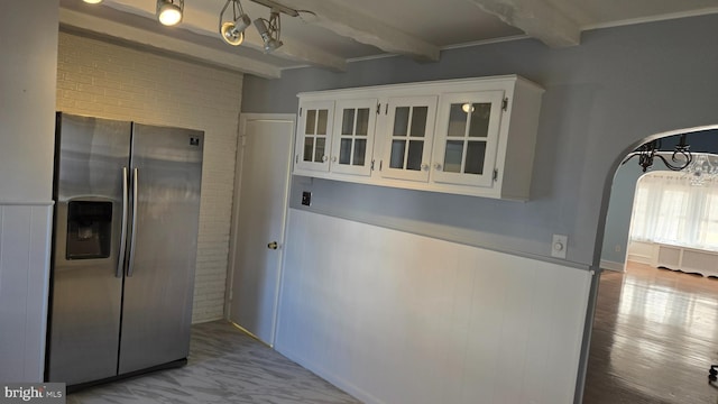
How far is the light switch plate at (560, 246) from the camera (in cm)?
225.0
